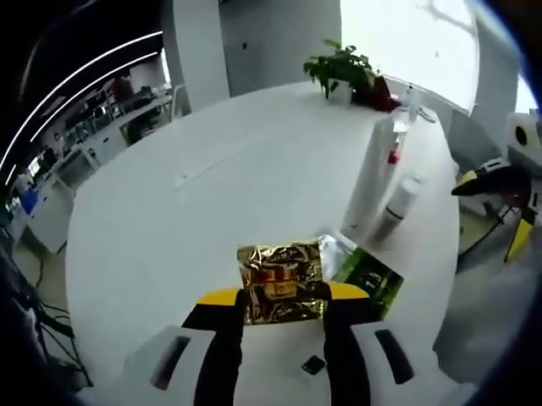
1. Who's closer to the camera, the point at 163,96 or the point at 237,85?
The point at 163,96
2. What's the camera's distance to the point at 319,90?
Approximately 99.9cm
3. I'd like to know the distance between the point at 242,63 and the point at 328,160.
Approximately 321.5cm
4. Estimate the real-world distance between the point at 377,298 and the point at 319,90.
Approximately 120.2cm
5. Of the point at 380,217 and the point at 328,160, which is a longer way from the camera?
The point at 328,160
